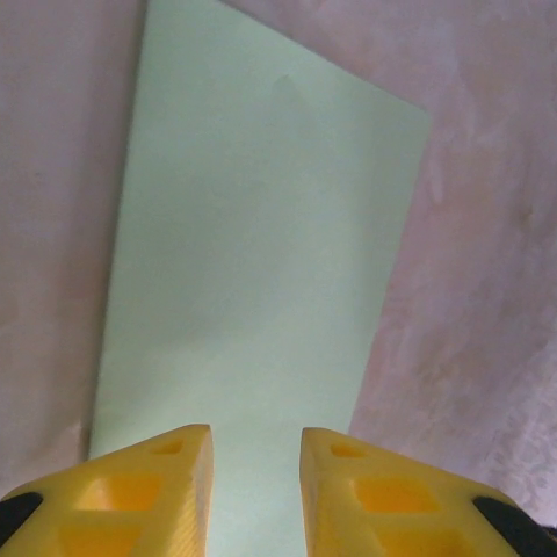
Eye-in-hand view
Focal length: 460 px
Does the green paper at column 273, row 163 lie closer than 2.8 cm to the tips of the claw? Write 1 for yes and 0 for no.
0
